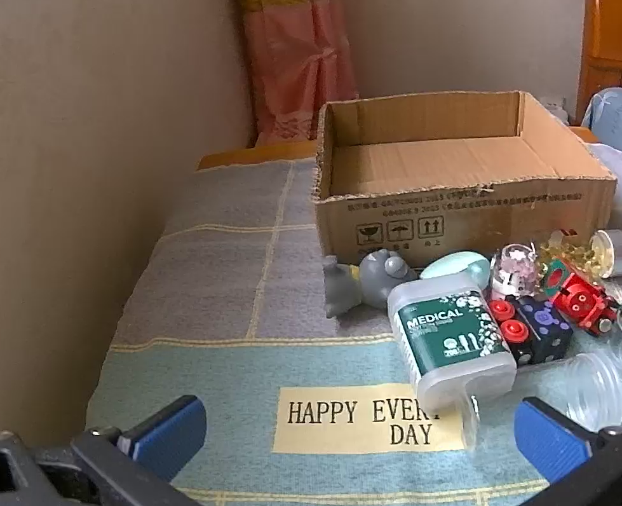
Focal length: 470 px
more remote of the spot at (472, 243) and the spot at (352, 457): The spot at (472, 243)
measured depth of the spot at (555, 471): 103 mm
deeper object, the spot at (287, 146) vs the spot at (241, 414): The spot at (287, 146)
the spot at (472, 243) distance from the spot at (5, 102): 414 mm
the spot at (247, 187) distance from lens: 549 mm
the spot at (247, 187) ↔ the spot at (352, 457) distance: 360 mm
